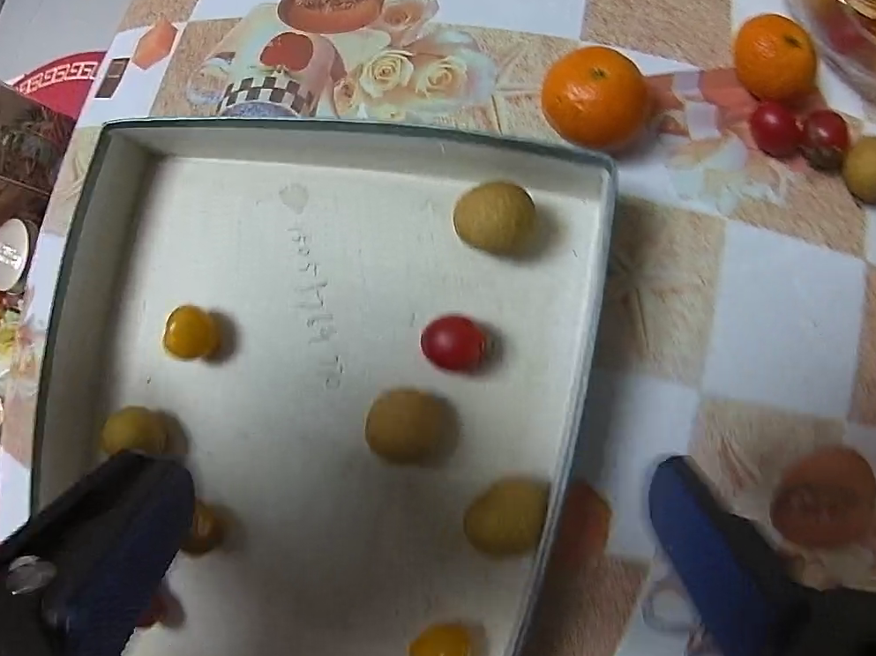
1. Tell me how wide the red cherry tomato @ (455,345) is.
I'd estimate 0.8 inches.
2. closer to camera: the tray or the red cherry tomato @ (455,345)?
Pretty sure it's the red cherry tomato.
